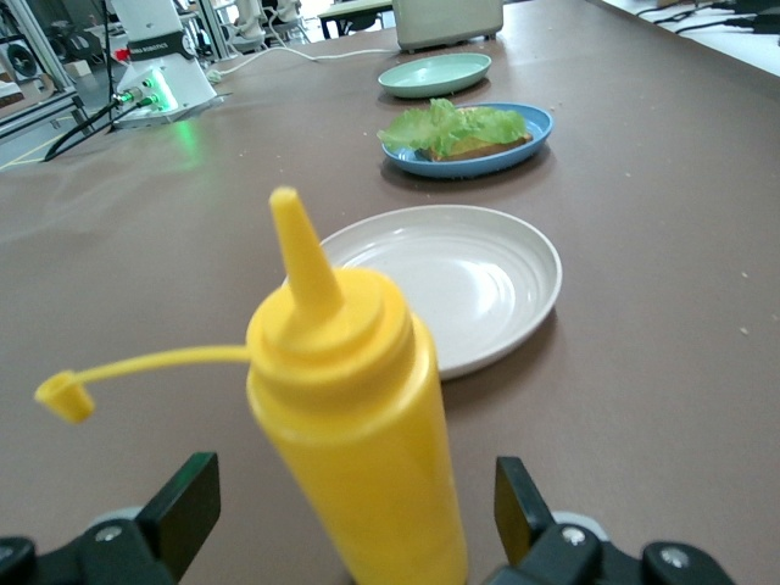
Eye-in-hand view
<question>how far is the bottle @ 345,386 off the gripper line vertically in the hand cam
In m, please. Roughly is fine.</question>
<answer>up 0.05</answer>
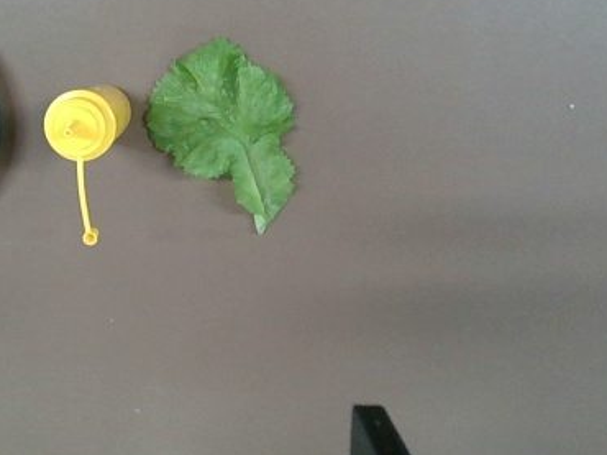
<question>how far is the yellow squeeze bottle off the gripper line vertically in the hand cam
In m, please. Roughly is fine.</question>
<answer>up 0.07</answer>
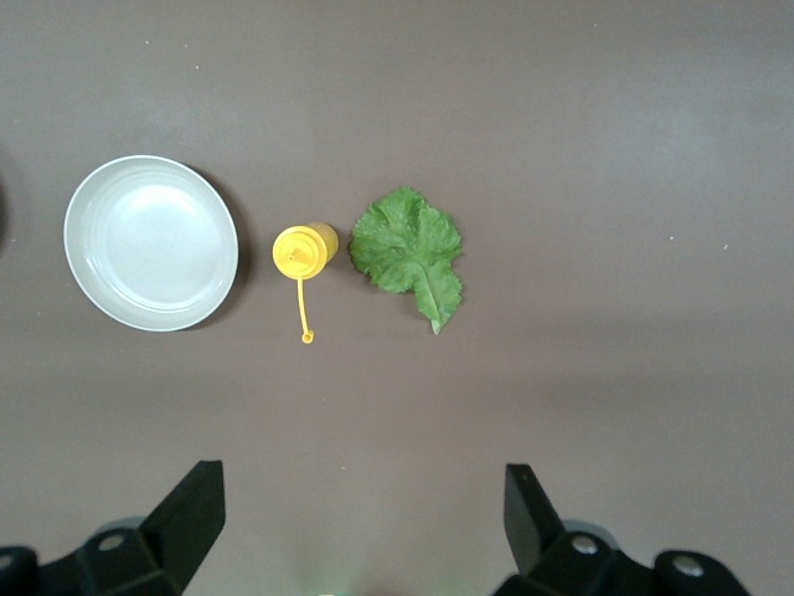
<question>how far is the yellow squeeze bottle off the gripper line vertically in the hand cam
In m, please. Roughly is fine.</question>
<answer>up 0.07</answer>
